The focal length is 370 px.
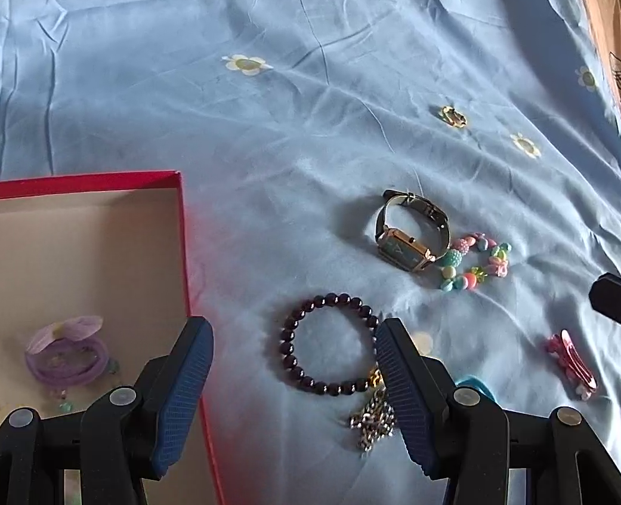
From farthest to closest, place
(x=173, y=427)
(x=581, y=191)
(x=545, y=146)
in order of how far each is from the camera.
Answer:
1. (x=545, y=146)
2. (x=581, y=191)
3. (x=173, y=427)

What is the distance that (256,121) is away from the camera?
282mm

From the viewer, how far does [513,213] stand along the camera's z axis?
0.291 meters

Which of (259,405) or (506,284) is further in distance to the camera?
(506,284)

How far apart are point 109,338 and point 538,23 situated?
2.386 feet

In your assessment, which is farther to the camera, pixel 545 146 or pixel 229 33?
pixel 545 146

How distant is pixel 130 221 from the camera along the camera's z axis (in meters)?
0.219

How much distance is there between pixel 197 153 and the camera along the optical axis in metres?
0.253

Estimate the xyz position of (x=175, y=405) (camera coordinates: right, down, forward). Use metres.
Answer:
(-0.031, 0.036, 0.077)

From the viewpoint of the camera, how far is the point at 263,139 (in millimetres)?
264

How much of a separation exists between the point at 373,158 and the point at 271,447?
0.217m

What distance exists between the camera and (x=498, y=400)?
0.653 ft

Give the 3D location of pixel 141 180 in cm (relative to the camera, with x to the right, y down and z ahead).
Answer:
(-10.9, -4.6, 21.8)

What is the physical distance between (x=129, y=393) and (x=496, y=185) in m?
0.330

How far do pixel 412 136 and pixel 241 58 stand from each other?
18.9cm

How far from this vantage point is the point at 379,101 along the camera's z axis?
0.349 m

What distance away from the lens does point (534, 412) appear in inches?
7.67

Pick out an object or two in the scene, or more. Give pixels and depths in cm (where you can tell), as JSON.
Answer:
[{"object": "purple hair tie", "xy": [66, 355]}, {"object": "gold ring", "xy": [454, 116]}, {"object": "silver chain", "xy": [372, 422]}, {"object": "dark bead bracelet", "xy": [327, 348]}, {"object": "watch", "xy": [409, 233]}, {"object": "pink clip", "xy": [571, 365], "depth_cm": 21.6}]
